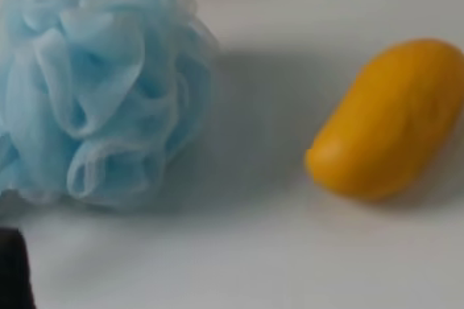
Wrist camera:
The straight-line distance between the gripper tips and the puff is 313 mm.
